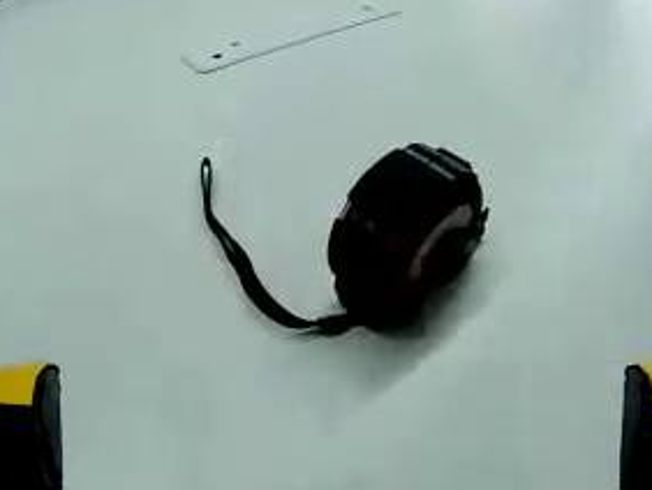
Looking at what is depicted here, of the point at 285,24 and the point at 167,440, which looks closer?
the point at 167,440

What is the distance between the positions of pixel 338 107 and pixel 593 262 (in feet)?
0.827

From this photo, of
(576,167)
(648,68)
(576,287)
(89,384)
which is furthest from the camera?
(648,68)

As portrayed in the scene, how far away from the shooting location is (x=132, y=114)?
41.5 cm

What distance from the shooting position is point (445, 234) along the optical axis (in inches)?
9.22

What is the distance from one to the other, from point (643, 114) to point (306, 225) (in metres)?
0.380

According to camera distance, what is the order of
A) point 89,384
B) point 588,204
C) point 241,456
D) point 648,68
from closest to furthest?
point 241,456, point 89,384, point 588,204, point 648,68

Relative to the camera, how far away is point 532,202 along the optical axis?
1.094 ft

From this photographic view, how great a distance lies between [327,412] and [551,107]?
0.366m

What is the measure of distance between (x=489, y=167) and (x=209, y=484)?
0.964 feet

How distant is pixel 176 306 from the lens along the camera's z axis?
0.273 metres

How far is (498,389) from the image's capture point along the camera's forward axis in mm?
234

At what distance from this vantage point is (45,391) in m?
0.093

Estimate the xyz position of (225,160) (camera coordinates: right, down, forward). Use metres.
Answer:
(-0.078, -0.063, 0.368)

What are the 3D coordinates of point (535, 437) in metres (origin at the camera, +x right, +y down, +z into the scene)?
(0.099, 0.100, 0.213)

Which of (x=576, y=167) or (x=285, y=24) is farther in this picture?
(x=285, y=24)

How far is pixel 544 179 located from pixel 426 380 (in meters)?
0.200

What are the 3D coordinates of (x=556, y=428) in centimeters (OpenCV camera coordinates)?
(11.1, 9.7, 21.5)

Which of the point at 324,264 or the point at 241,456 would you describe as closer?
the point at 241,456

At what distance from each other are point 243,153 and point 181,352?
7.00 inches

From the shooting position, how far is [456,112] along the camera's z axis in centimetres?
41.8

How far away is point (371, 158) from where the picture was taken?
14.57 inches

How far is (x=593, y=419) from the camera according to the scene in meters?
0.216
